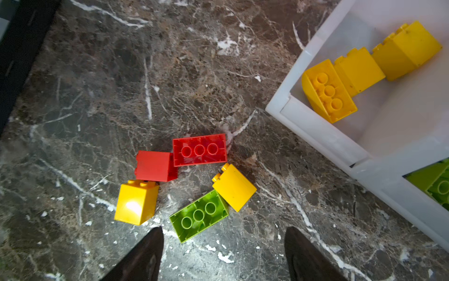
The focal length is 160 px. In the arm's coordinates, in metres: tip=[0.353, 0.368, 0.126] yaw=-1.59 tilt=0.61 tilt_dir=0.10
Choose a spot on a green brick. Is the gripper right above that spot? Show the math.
Green brick: pixel (206, 211)
Where the gripper would land: (229, 205)
Gap right in the picture ≈ -0.027 m
Gap up in the picture ≈ -0.009 m
Picture right, in the arm's axes = (cos(yaw), sin(yaw)) = (cos(-1.59), sin(-1.59)) = (-0.019, -1.000)
Picture up, in the arm's axes = (-sin(yaw), cos(yaw)) = (1.000, -0.019)
Move = gap right × picture right + gap up × picture up = -0.027 × (-0.019, -1.000) + (-0.009) × (1.000, -0.019) = (-0.008, 0.027) m
New position = tip + move = (0.353, 0.368) + (-0.008, 0.027) = (0.345, 0.395) m
Distance to move = √((-0.008)² + 0.027²) = 0.028 m
Lined up (within 0.02 m)? 0.028 ≥ 0.02, so no
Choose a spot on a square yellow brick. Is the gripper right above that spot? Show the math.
Square yellow brick: pixel (138, 196)
Where the gripper would land: (229, 205)
Gap right in the picture ≈ -0.105 m
Gap up in the picture ≈ 0.007 m
Picture right, in the arm's axes = (cos(yaw), sin(yaw)) = (cos(-1.59), sin(-1.59)) = (-0.019, -1.000)
Picture up, in the arm's axes = (-sin(yaw), cos(yaw)) = (1.000, -0.019)
Move = gap right × picture right + gap up × picture up = -0.105 × (-0.019, -1.000) + 0.007 × (1.000, -0.019) = (0.009, 0.105) m
New position = tip + move = (0.353, 0.368) + (0.009, 0.105) = (0.362, 0.473) m
Distance to move = √(0.009² + 0.105²) = 0.105 m
Lined up (within 0.02 m)? 0.105 ≥ 0.02, so no
